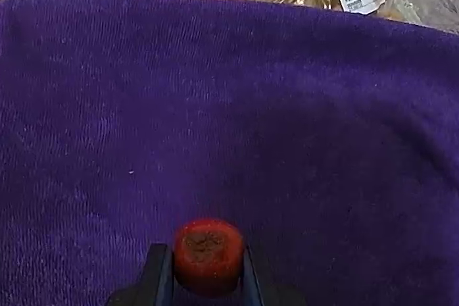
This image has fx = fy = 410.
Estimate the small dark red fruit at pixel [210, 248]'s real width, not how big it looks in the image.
~1.9 cm.
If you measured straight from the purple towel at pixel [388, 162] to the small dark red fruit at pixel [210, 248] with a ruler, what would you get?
~11.6 cm.
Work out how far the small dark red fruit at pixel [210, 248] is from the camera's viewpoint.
~11.3 cm.
